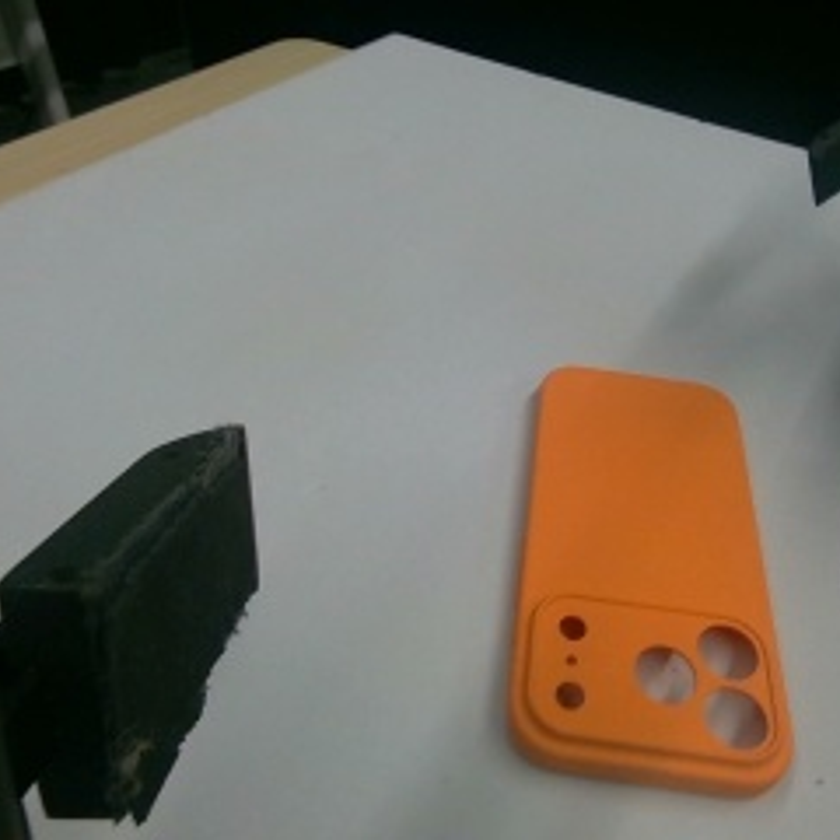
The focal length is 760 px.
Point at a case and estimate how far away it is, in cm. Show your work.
Position in the image: (645, 579)
Edge pixels: (519, 569), (766, 591)
Span in the image = √((766 − 519)² + (591 − 569)²) = 248 px
Actual span ≈ 7.5 cm
Depth = focal length × actual span ÷ span in the image = 760 × 7.5 ÷ 248 = 23.0 cm
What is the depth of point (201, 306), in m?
0.324
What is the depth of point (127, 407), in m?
0.277
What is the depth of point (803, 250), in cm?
39.7
